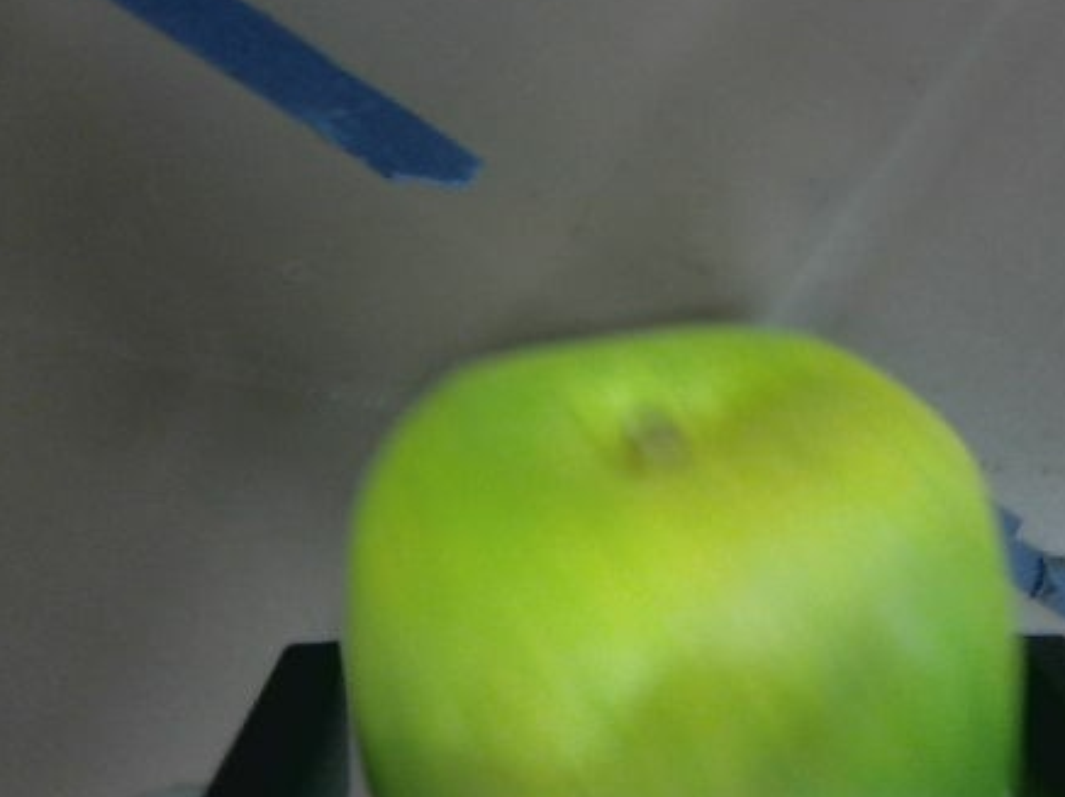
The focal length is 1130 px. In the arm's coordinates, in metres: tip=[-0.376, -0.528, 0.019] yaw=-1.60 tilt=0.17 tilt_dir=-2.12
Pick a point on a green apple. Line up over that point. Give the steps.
Green apple: at (683, 610)
Going straight down, the gripper lands at: (669, 665)
Gap right in the picture ≈ -0.001 m
Gap up in the picture ≈ 0.017 m
Picture right, in the arm's axes = (cos(yaw), sin(yaw)) = (cos(-1.60), sin(-1.60)) = (-0.029, -1.000)
Picture up, in the arm's axes = (-sin(yaw), cos(yaw)) = (1.000, -0.029)
Move = gap right × picture right + gap up × picture up = -0.001 × (-0.029, -1.000) + 0.017 × (1.000, -0.029) = (0.017, 0.001) m
Goal = tip + move = (-0.376, -0.528) + (0.017, 0.001) = (-0.359, -0.527) m
Distance to move = √(0.017² + 0.001²) = 0.017 m
Lined up before the move (within 0.02 m)? 0.017 < 0.02, so yes
